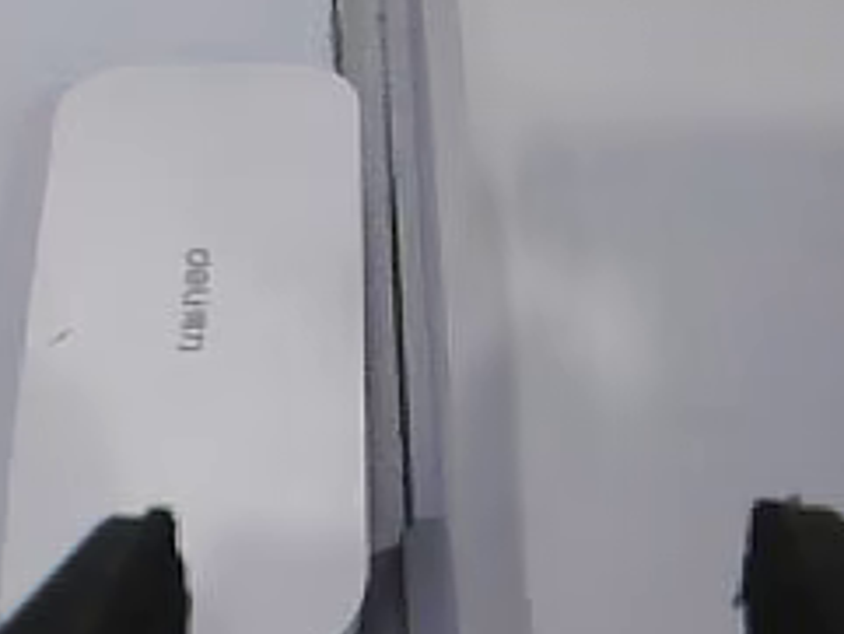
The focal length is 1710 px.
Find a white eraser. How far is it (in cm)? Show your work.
Pixel: (194, 380)
Edges: (22, 374), (362, 374)
Apparent size = 362 − 22 = 340 px
Actual size ≈ 5.9 cm
Distance from the camera = focal length × actual size ÷ apparent size = 1710 × 5.9 ÷ 340 = 29.7 cm
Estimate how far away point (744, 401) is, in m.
0.35
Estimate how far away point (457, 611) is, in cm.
30.3
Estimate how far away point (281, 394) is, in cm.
29.9
